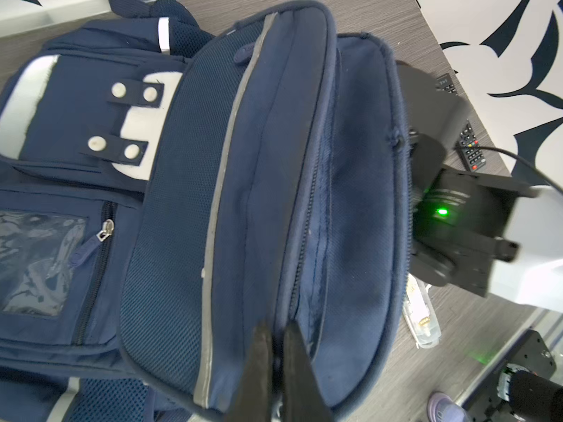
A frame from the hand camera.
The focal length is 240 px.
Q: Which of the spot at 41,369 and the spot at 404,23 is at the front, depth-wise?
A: The spot at 41,369
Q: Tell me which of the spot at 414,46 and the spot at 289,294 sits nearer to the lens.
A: The spot at 289,294
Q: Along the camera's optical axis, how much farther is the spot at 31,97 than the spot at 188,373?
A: Roughly 12.7cm
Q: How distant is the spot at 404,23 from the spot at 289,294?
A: Roughly 60.0cm
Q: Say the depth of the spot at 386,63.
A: Roughly 11.5cm
